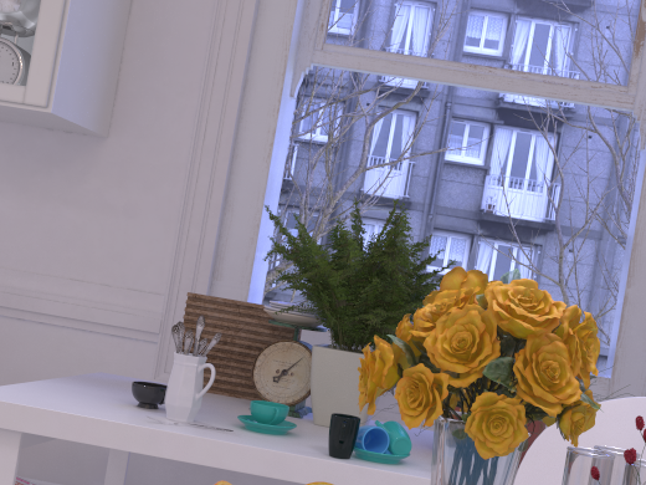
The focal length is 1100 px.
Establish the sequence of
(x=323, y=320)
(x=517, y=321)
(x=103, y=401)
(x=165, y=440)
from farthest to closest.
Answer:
(x=323, y=320)
(x=103, y=401)
(x=165, y=440)
(x=517, y=321)

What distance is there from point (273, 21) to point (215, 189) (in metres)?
0.50

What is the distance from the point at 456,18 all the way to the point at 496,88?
0.24 meters

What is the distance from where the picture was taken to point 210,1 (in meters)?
3.13

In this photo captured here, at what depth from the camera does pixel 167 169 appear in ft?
10.2

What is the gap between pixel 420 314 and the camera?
1083 mm

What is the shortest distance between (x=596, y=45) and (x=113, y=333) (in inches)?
62.1

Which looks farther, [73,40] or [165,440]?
[73,40]

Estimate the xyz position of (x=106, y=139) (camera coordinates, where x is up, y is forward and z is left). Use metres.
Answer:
(0.29, 3.15, 0.60)

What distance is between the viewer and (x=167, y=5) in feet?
10.3

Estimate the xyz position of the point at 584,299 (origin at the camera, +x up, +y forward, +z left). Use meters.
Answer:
(-0.32, 6.16, -1.48)

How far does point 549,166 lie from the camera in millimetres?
6239

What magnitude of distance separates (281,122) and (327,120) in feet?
10.9

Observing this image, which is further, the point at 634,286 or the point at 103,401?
the point at 634,286

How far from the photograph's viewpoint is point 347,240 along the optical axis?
7.64 feet

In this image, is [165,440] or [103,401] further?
[103,401]

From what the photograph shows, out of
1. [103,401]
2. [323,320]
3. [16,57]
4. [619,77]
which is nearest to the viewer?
[103,401]

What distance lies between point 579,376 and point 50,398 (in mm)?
1431

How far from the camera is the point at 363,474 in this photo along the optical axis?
1.96m

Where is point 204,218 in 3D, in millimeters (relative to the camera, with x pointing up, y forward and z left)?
(66, 3089, 327)

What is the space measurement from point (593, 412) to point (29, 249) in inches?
94.0

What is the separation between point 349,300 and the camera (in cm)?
242

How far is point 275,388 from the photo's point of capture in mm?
2551
